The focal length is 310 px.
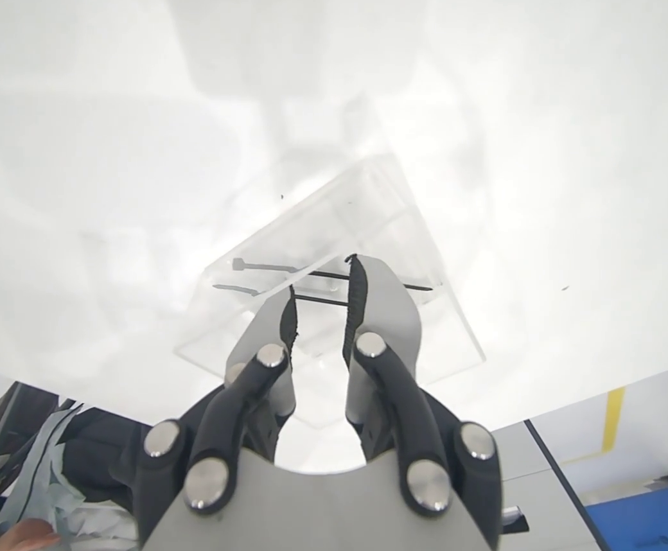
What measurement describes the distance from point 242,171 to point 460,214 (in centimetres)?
9.3

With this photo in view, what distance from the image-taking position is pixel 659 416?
2052mm

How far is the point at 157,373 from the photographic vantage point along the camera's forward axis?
0.560 ft

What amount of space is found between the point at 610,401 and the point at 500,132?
8.624ft

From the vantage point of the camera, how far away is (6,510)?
569mm

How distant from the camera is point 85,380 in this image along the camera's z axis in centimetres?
16.7

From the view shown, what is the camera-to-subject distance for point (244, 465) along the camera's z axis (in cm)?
6.3

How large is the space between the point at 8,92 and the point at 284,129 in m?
0.080

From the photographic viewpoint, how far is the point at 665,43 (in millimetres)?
100

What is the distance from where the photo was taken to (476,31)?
0.300ft

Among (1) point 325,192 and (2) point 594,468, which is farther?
(2) point 594,468

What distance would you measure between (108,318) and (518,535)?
958mm

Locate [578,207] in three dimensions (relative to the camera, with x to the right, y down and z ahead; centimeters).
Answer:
(11.3, -3.1, 13.8)

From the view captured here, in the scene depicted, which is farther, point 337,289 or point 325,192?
point 337,289

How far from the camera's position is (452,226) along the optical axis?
13.5 cm

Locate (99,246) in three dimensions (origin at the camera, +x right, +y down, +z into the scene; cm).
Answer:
(-9.6, -1.2, 11.6)

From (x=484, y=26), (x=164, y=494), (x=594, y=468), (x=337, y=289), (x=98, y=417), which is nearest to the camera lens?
(x=164, y=494)
